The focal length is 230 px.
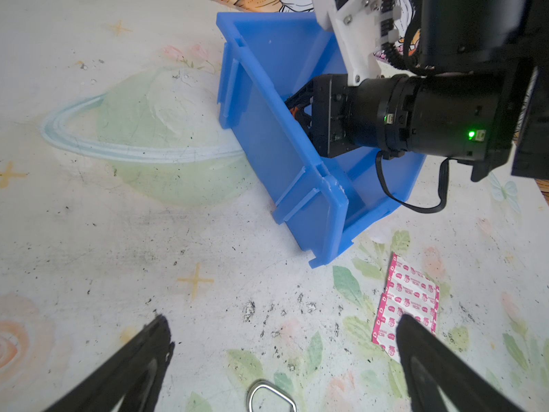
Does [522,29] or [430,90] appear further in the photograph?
[430,90]

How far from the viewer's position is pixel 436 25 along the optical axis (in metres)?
0.127

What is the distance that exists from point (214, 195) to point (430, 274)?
1.044 ft

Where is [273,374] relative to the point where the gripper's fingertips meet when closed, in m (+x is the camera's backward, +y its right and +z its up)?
(-0.128, -0.004, -0.100)

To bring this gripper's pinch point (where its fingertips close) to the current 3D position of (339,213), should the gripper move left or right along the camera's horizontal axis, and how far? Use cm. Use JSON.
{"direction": "right", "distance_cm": 4.9}

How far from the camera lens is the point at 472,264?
36.3cm

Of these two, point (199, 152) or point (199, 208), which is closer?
point (199, 208)

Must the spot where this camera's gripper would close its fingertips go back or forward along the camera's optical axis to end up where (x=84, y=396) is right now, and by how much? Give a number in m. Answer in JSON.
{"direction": "back", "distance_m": 0.033}

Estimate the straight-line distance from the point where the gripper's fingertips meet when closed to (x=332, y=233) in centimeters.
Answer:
11.8

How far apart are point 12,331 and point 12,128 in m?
0.171

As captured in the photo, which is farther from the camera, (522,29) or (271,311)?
(271,311)

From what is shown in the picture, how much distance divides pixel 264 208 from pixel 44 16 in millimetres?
337

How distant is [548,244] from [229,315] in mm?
655

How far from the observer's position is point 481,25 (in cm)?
11.4

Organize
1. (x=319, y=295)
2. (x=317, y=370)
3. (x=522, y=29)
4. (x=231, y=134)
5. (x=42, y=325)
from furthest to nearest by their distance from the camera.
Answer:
1. (x=231, y=134)
2. (x=319, y=295)
3. (x=317, y=370)
4. (x=42, y=325)
5. (x=522, y=29)

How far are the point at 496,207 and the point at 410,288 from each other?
31.5 centimetres

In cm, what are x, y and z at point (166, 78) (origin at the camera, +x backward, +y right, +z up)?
(-30.4, -13.9, 15.5)

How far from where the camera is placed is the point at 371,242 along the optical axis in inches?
12.40

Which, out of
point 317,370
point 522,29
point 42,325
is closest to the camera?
point 522,29

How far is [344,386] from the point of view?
0.238 meters

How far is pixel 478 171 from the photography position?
0.157 m

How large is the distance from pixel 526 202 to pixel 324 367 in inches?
23.34

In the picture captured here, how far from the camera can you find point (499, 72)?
0.130 meters

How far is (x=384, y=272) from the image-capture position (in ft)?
0.996

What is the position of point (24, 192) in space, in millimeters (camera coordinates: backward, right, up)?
(-214, -219, 11)

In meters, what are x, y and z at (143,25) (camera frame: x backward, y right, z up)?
(-0.325, -0.181, 0.235)

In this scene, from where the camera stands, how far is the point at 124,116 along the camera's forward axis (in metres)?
0.268
